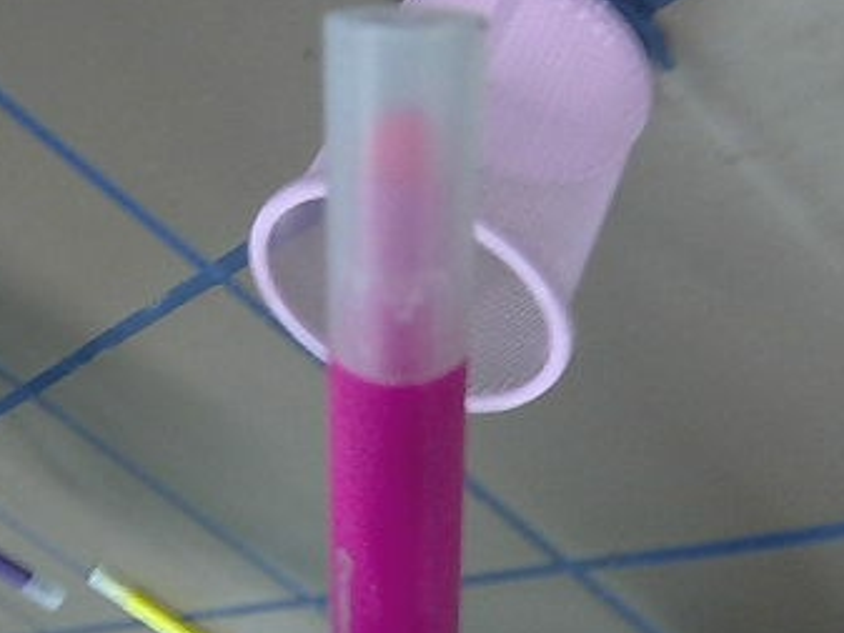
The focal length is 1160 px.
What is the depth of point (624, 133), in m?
0.322
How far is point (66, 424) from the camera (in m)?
0.726
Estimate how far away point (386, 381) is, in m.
0.126
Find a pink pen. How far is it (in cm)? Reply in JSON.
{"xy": [399, 66], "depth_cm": 11.4}
